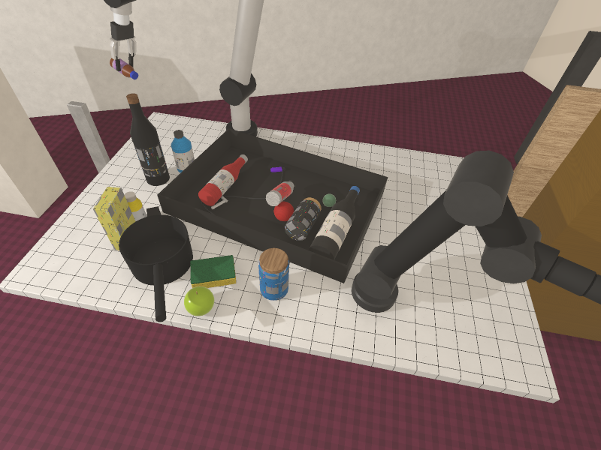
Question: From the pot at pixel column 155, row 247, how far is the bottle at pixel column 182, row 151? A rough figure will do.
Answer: About 0.35 metres, straight-line.

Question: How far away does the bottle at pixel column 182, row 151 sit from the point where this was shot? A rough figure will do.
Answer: I'd estimate 1.19 metres.

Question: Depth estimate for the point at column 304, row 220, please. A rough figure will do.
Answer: Its depth is about 1.02 metres.

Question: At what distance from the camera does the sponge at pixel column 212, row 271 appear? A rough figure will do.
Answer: About 0.95 metres.

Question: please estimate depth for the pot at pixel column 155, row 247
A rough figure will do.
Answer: It's about 1.03 metres away.

